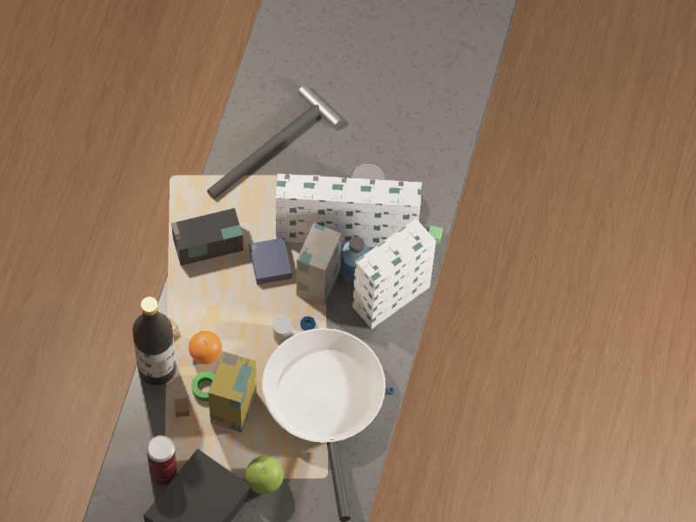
Question: Please give distance of the surface at <174, 229> from the box near <232, 391>.
a) 0.4 meters
b) 0.2 meters
Answer: a

Question: Compute the norm of the vector from the surface at <253, 378> to the bottle near <351, 256>.
a) 0.2 meters
b) 0.3 meters
Answer: b

Question: Can you estimate how far the surface at <378, 94> is from the surface at <336, 219>? Round it.
Answer: 0.4 meters

Question: Can you tell how far the box near <232, 391> is from the camera?
a) 4.5 meters
b) 15.4 meters
c) 8.3 meters
Answer: a

Question: How far is the bottle near <351, 256> from me, looking through this camera?
a) 2.3 meters
b) 4.7 meters
Answer: b

Question: So how far away from us is the surface at <148, 298> in this picture?
a) 2.9 meters
b) 4.4 meters
c) 1.9 meters
Answer: b

Question: What's the depth of the surface at <336, 219> in this frame?
a) 7.7 meters
b) 4.7 meters
Answer: b

